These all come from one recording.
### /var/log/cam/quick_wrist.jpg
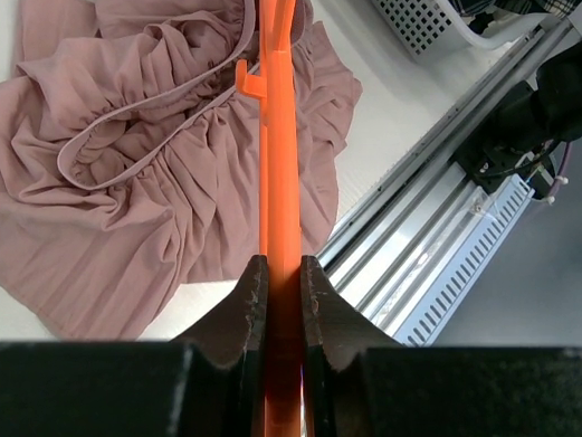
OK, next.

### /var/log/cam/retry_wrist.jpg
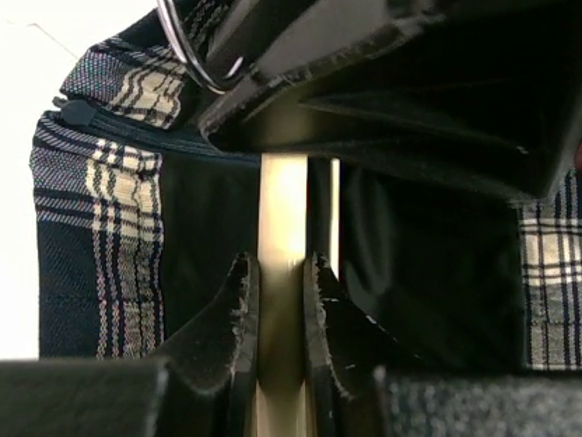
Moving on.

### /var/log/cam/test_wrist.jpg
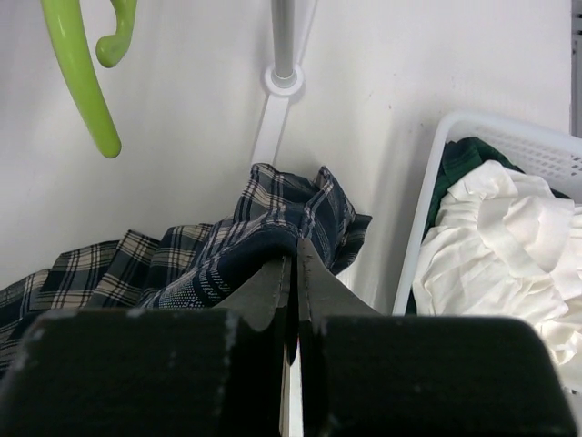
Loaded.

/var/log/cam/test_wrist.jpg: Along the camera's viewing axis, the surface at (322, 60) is 17.6 inches out.
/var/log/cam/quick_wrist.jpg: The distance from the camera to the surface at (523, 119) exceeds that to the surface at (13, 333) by 8.2 inches.
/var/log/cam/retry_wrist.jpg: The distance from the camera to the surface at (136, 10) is 19.0 inches.
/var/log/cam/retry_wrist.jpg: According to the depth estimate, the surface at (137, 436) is 1.5 inches from the camera.
